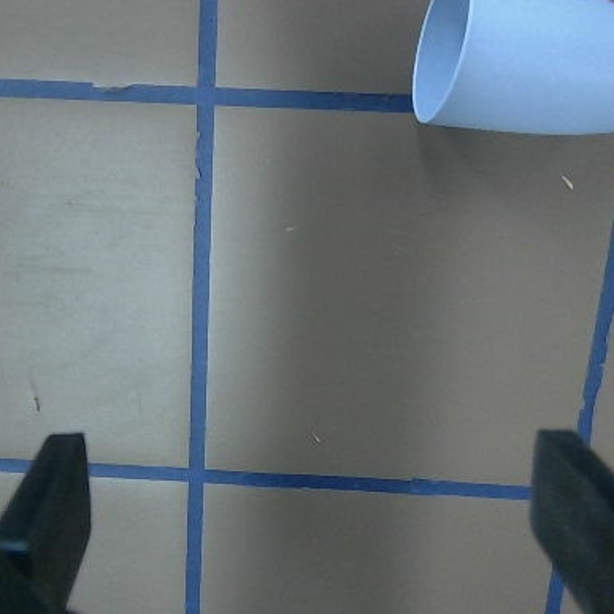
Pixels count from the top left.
Laterally, the cup at (x=522, y=54) lies away from the gripper tips by 4 inches to the right.
Along the gripper's pointing direction, the cup at (x=522, y=54) lies ahead of the fingertips by 8 inches.
Viewed through the wrist-mounted camera, the cup at (x=522, y=54) is displaced vertically from the gripper's boresight by 4 inches up.
